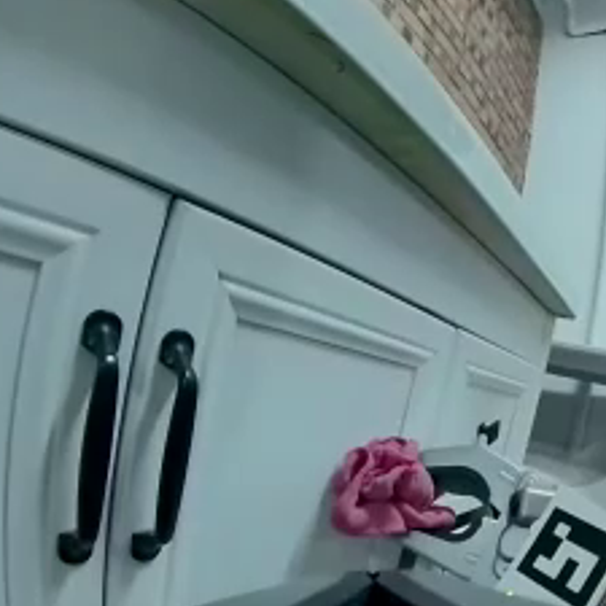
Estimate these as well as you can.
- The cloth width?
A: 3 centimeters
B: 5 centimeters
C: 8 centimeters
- C
